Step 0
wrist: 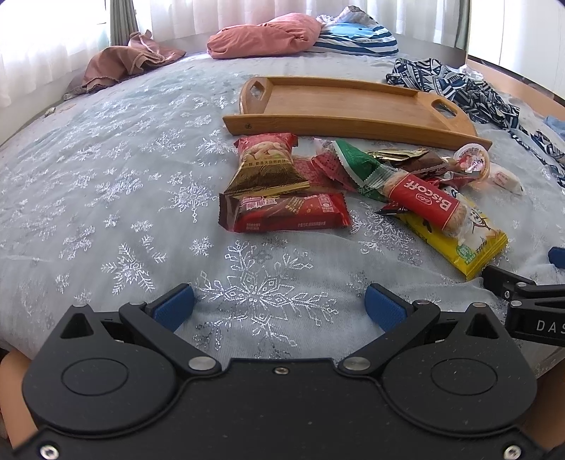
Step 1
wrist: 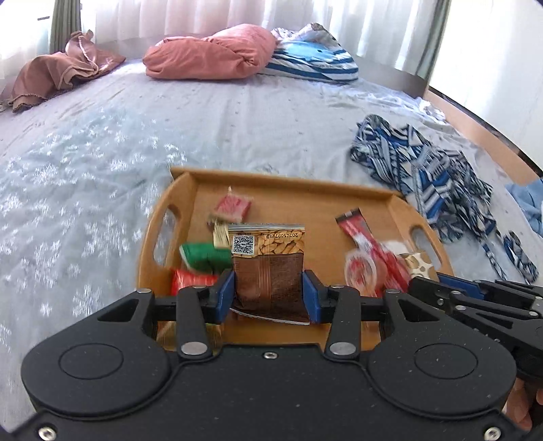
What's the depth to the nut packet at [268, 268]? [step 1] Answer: Approx. 15 cm
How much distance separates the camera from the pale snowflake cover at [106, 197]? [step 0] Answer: Approx. 22 cm
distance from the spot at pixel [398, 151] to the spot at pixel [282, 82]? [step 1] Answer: Approx. 64 cm
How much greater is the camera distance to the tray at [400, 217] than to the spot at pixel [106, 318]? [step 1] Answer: Approx. 29 cm
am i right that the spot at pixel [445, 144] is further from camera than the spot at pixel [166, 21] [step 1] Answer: Nope
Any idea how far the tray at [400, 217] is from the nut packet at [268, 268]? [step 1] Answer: Approx. 29 cm
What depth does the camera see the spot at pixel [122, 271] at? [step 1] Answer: Approx. 23 cm
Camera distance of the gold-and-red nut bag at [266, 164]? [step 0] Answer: Approx. 20 cm
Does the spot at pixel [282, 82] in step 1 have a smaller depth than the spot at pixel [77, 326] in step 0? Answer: Nope
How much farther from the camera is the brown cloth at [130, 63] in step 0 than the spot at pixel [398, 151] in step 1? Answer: 48 cm
